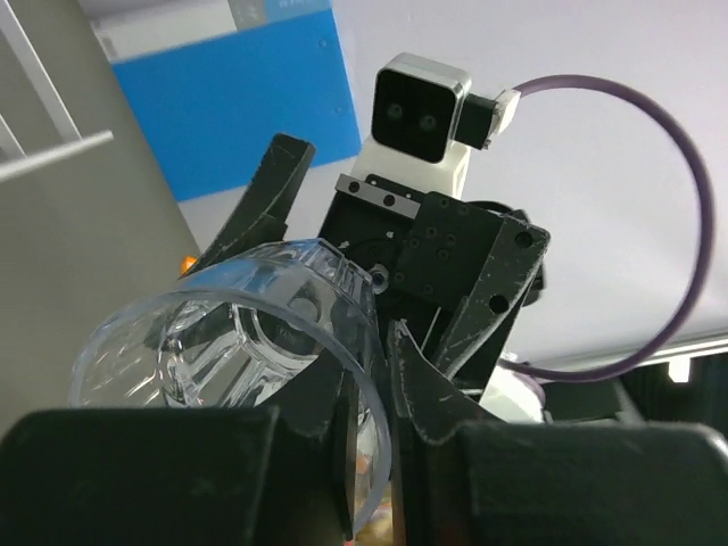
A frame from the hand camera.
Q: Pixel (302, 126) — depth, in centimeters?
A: about 63.0cm
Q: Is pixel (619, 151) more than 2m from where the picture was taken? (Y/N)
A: N
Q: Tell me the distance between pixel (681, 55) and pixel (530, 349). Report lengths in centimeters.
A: about 52.6cm
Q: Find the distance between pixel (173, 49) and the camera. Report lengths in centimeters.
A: about 57.5cm
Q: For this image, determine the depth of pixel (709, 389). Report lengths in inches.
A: about 97.1in
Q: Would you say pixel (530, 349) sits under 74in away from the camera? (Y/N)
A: Y
